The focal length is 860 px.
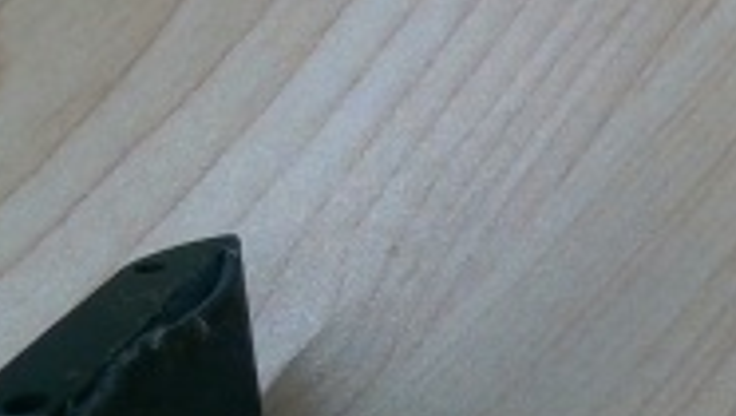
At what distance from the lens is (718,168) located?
11.1 cm

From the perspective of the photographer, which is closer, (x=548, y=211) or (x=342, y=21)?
(x=548, y=211)

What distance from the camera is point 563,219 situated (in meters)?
0.11

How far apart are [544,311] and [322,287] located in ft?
0.09

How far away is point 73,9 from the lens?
14.2cm

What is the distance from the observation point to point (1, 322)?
11.6 cm

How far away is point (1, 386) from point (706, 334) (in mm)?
75

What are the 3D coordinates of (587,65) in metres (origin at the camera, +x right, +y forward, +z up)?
(0.032, 0.123, 0.020)

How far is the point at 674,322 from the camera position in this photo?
10.1 cm

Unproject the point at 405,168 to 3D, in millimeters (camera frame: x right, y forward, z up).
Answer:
(6, 119, 5)

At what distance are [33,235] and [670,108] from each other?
8.7cm

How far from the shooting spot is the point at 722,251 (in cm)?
10.5

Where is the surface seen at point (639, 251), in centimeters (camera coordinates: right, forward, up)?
(3.5, 10.7, -0.5)

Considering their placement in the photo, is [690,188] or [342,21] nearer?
[690,188]

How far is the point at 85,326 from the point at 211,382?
1.3 centimetres

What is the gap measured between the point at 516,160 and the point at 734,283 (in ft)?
0.11

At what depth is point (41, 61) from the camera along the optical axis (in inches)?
5.42

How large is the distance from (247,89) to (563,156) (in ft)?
0.15

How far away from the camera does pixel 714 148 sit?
113 millimetres

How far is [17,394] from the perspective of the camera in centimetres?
6.8
